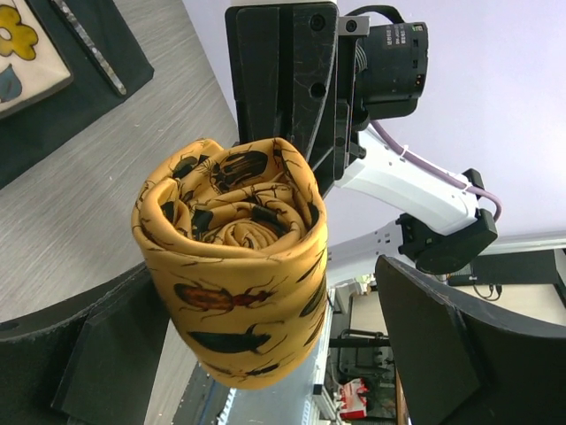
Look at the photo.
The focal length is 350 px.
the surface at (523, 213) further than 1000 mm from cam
No

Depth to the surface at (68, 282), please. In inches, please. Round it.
Roughly 14 in

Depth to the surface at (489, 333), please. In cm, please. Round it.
Roughly 7 cm

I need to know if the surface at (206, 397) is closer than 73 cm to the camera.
Yes

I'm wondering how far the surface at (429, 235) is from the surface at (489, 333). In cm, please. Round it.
Roughly 41 cm

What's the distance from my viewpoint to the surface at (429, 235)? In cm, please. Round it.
Roughly 45 cm

